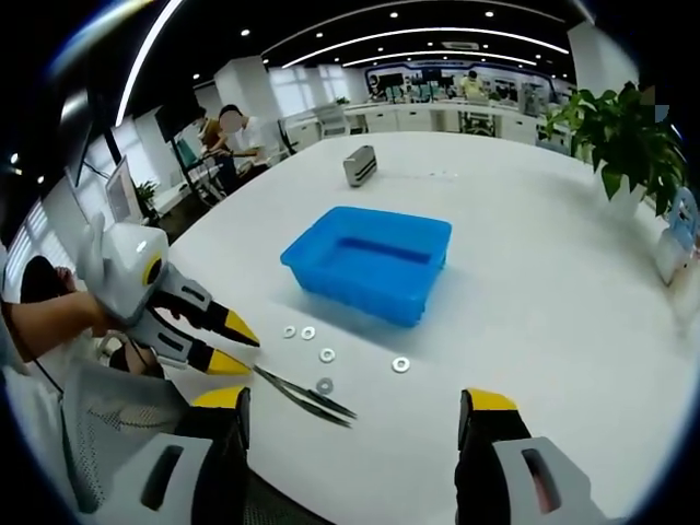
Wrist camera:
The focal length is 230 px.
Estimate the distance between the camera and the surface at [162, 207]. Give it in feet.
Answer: around 4.7 ft
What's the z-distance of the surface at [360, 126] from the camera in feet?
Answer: around 8.0 ft
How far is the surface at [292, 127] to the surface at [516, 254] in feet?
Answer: around 11.0 ft
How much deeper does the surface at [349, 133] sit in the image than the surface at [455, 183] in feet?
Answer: around 6.5 ft
